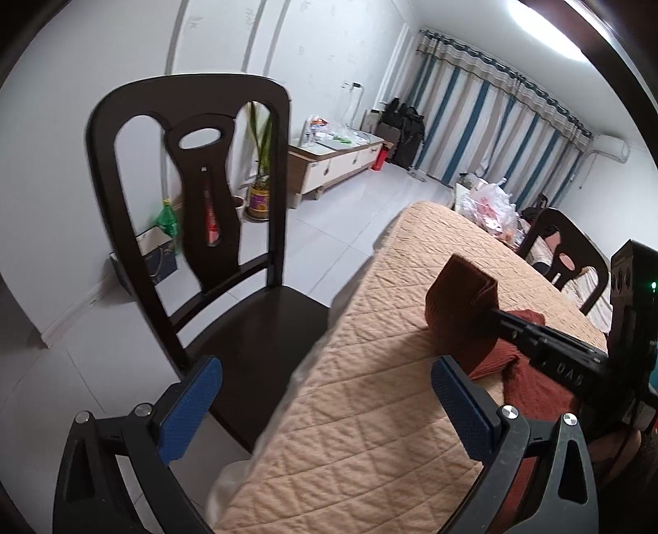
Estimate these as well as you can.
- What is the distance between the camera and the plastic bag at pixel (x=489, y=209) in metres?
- Approximately 1.27 metres.
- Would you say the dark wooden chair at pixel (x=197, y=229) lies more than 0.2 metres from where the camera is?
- Yes
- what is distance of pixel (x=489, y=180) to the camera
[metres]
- I'd estimate 3.18 metres.
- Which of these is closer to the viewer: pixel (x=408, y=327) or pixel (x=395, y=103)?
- Pixel (x=408, y=327) is nearer the lens.
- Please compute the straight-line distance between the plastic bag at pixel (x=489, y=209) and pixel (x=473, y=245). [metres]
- About 1.15 metres apart.
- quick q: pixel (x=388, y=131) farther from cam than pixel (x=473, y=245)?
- Yes
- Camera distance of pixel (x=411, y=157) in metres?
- 3.35 metres from the camera.
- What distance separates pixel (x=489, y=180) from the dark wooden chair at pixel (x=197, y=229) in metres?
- Around 4.28 metres, point to point.
